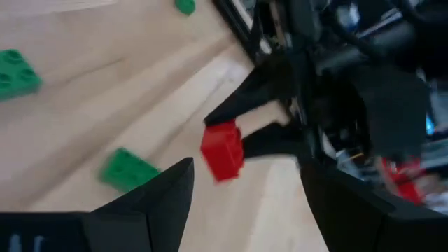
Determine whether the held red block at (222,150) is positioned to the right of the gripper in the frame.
no
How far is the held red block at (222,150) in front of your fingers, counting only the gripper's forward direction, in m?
~0.04 m
